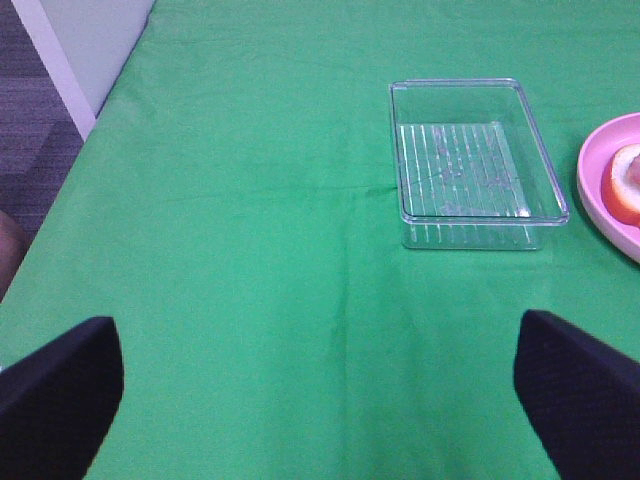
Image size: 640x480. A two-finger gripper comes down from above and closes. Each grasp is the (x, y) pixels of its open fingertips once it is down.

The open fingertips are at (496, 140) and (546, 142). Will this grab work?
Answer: Yes

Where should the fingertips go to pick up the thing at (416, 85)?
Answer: [[505, 166], [558, 173]]

